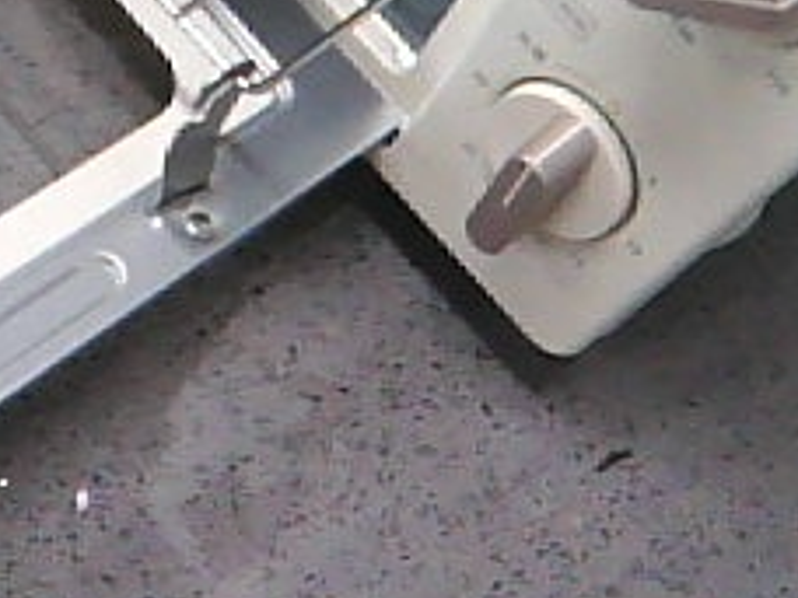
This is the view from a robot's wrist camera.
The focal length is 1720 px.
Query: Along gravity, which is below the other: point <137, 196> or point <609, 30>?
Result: point <137, 196>
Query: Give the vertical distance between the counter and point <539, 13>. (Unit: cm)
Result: 9.6 centimeters
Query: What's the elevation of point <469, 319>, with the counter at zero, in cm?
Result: 0.0 centimeters
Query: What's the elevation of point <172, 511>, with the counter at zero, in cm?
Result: 0.0 centimeters
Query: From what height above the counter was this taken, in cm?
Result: 34.2 centimeters
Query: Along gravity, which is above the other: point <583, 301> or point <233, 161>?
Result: point <583, 301>
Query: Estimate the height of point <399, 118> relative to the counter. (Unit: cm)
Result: 3.4 centimeters
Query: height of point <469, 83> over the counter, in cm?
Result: 6.6 centimeters
